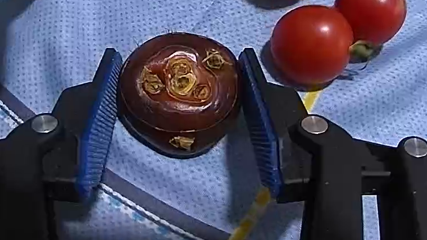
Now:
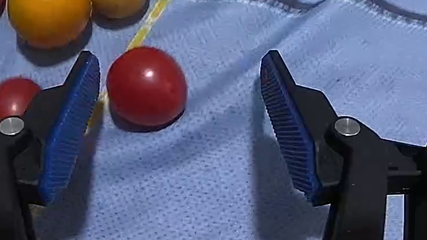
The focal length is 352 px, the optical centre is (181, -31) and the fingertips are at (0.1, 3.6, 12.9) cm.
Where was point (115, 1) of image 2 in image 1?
out of view
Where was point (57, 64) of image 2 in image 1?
[283, 8]
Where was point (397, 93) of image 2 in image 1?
out of view
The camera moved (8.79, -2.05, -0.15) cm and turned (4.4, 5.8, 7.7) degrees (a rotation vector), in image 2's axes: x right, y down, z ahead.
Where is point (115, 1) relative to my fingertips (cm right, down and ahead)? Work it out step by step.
In image 1: out of view, so can't triangulate
Depth ≈ 15.5 cm
Right of the camera = (x − centre x) × depth / focal length = (115 − 181) × 15.5 / 352 = -2.9 cm
Down from the camera = (y − centre y) × depth / focal length = (1 − (-31)) × 15.5 / 352 = 1.4 cm
From the fingertips = (right, down, depth) − fingertips = (-2.9, 1.4, 15.5) − (0.1, 3.6, 12.9) = (-3.0, -2.2, 2.6) cm
Between the fingers? no
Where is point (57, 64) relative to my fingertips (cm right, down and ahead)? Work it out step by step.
In image 1: (283, 8)
Lens distortion: large, but it has little effect on this depth
Corrected for the turn = (283, 8) rotated by (-4.4, -5.8, -7.7) degrees = (252, 23)
Disparity in x = 252 − 57 = 195 px
Pixels from centre = 252 − 181 = 71 px
Depth = (focal length × move right − pixels from centre × move ahead) / disparity = (352 × 8.79 − 71 × (-0.15)) / 195 = (3094.08 − (-10.65)) / 195 = 3104.73 / 195 = 15.9 cm
Right of the camera ≈ -6.0 cm
Down from the camera ≈ 4.6 cm
From the fingertips = (right, down, depth) − fingertips = (-6.0, 4.6, 15.9) − (0.1, 3.6, 12.9) = (-6.1, 1.0, 3.0) cm
Between the fingers? no
